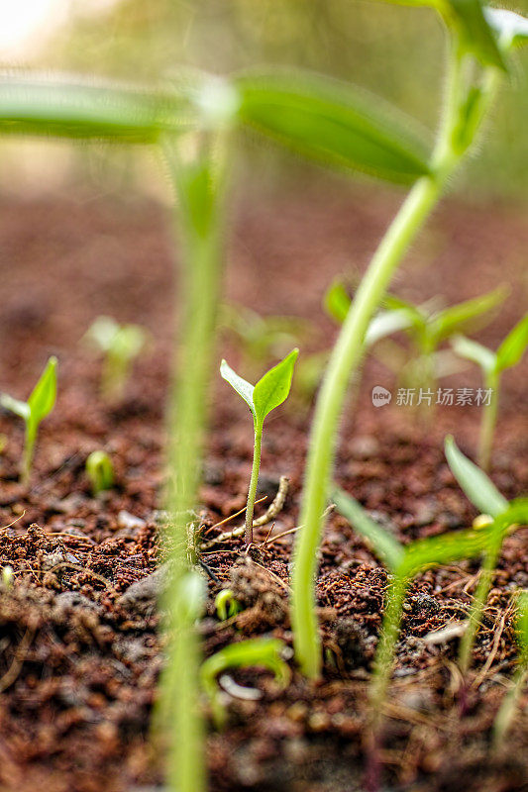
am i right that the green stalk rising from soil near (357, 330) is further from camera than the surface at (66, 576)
nope
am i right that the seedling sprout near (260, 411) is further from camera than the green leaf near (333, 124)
yep
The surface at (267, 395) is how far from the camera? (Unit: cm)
13.7 cm
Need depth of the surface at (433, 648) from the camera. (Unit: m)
0.137 m
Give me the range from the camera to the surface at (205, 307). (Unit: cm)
10.4 cm
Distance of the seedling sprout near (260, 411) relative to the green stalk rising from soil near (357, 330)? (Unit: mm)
24 mm
